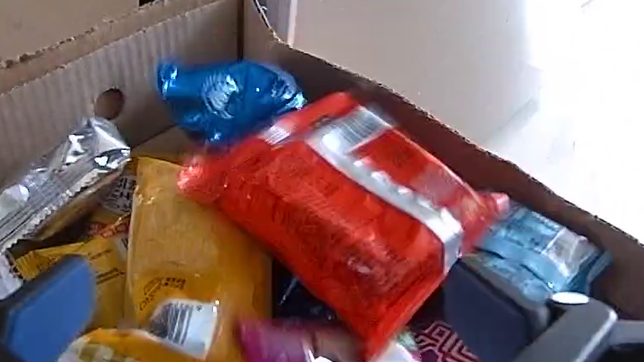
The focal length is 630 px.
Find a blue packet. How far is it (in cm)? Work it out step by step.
Location: (228, 95)
Edge pixels: (166, 104), (306, 100)
Span in the image = sqrt((306 - 166)^2 + (104 - 100)^2) = 140 px
Actual span ≈ 6.4 cm
Depth = focal length * actual span / span in the image = 630 * 6.4 / 140 = 28.8 cm
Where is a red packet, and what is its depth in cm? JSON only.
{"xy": [345, 217], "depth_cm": 21.3}
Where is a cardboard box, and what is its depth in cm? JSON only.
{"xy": [111, 66], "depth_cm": 31.2}
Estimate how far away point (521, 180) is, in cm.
26.0
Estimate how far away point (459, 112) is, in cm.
70.6
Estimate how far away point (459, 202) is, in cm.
22.0
